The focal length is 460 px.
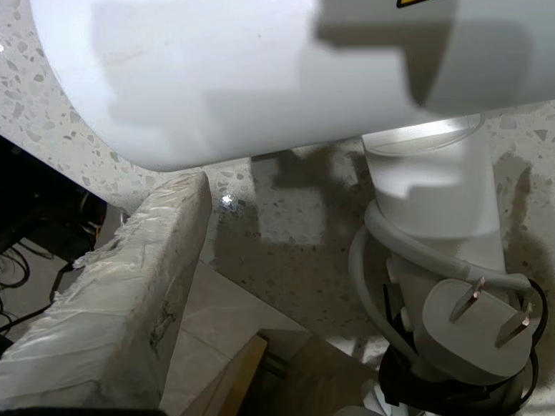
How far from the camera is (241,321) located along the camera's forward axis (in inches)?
52.27

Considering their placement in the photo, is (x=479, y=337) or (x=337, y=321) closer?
(x=479, y=337)

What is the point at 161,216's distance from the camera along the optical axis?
0.352ft

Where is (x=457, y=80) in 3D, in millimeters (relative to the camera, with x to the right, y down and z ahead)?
(37, -27, 91)

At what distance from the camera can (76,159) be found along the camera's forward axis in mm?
195

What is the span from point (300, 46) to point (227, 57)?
0.015 metres

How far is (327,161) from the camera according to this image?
16.5 centimetres

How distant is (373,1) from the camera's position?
0.275 feet

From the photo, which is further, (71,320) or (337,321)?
(337,321)

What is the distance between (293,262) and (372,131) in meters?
0.088

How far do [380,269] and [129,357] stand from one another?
0.088 metres

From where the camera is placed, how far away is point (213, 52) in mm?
96

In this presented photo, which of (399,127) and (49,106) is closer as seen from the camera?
(399,127)

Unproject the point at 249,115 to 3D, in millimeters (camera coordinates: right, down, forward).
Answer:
(-6, -20, 104)

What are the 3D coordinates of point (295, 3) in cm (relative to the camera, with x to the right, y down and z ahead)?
(0.4, -3.9, 8.8)

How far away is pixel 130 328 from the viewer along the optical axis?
7.9 centimetres

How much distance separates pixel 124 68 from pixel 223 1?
0.085 feet

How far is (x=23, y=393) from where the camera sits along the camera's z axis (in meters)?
0.068

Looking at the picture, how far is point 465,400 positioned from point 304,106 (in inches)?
3.60

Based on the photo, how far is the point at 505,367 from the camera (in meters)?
0.105

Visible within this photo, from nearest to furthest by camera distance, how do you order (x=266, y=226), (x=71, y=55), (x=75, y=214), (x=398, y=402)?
1. (x=71, y=55)
2. (x=398, y=402)
3. (x=266, y=226)
4. (x=75, y=214)

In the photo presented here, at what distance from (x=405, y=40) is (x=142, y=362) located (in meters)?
0.076

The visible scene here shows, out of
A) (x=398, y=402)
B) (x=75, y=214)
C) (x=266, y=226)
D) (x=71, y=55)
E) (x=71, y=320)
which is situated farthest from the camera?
(x=75, y=214)
